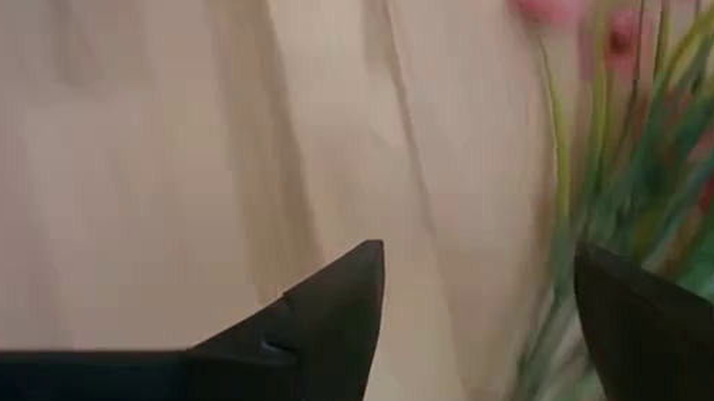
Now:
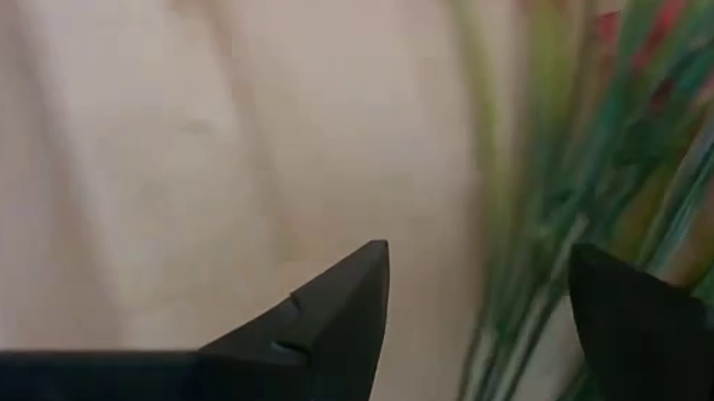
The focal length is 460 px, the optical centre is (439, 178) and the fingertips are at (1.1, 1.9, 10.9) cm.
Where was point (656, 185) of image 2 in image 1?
[659, 208]
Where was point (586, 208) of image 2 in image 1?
[615, 215]
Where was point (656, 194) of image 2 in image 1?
[658, 212]
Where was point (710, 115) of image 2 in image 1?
[697, 167]
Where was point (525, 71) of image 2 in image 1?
[586, 128]
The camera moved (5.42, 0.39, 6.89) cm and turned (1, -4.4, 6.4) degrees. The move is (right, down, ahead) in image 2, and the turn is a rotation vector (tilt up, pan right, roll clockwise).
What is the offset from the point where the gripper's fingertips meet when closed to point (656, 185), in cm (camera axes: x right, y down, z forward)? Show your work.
Same point in image 1: (659, 208)
Lens distortion: small
Without the rotation = (659, 208) rotated by (-1, 4.4, -6.4) degrees = (707, 190)
Parallax in x = 707 - 656 = 51 px
Pixels from centre = 707 - 439 = 268 px
Depth = (focal length × move right - pixels from centre × move ahead) / parallax = (460 × 5.42 - 268 × 6.89) / 51 = (2493.2 - 1846.52) / 51 = 646.68 / 51 = 12.7 cm
Right of the camera = (x - centre x) × depth / focal length = (656 - 439) × 12.7 / 460 = 6.0 cm
Down from the camera = (y - centre y) × depth / focal length = (185 - 178) × 12.7 / 460 = 0.2 cm
Offset = (right, down, depth) - fingertips = (6.0, 0.2, 12.7) - (1.1, 1.9, 10.9) = (4.9, -1.7, 1.8) cm
Between the fingers? no
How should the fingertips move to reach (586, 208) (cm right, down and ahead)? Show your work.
Same point in image 1: (615, 215)
Lens distortion: small
Without the rotation = (615, 215) rotated by (-1, 4.4, -6.4) degrees = (661, 202)
Parallax in x = 661 - 586 = 75 px
Pixels from centre = 661 - 439 = 222 px
Depth = (focal length × move right - pixels from centre × move ahead) / parallax = (460 × 5.42 - 222 × 6.89) / 75 = (2493.2 - 1529.58) / 75 = 963.62 / 75 = 12.8 cm
Right of the camera = (x - centre x) × depth / focal length = (586 - 439) × 12.8 / 460 = 4.1 cm
Down from the camera = (y - centre y) × depth / focal length = (208 - 178) × 12.8 / 460 = 0.8 cm
Offset = (right, down, depth) - fingertips = (4.1, 0.8, 12.8) - (1.1, 1.9, 10.9) = (3.0, -1.1, 1.9) cm
Between the fingers? no
